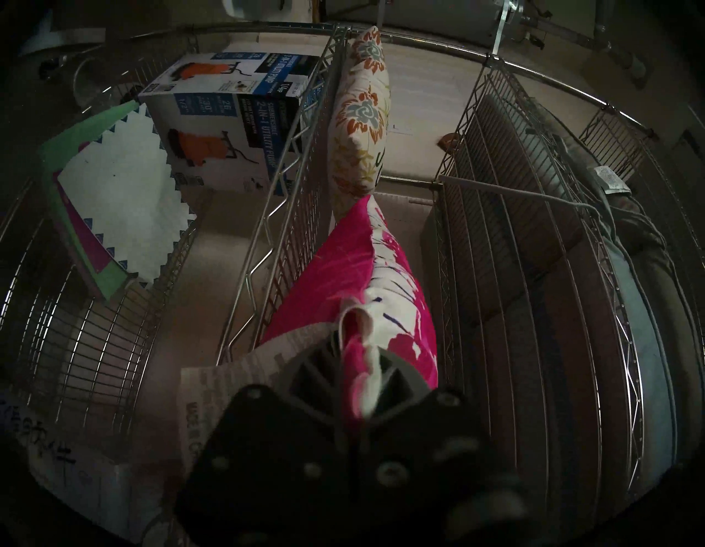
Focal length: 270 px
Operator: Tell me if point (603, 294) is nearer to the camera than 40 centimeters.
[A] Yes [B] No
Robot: [A] Yes
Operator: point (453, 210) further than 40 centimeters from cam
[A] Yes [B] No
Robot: [A] Yes
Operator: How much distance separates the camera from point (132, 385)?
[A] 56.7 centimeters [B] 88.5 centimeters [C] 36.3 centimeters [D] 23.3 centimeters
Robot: [A] 56.7 centimeters
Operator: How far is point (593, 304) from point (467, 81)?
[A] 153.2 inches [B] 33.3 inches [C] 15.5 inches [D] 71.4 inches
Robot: [D] 71.4 inches
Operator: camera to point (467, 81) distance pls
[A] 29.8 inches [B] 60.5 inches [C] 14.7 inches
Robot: [B] 60.5 inches
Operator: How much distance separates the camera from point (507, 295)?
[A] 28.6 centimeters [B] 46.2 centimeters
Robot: [B] 46.2 centimeters
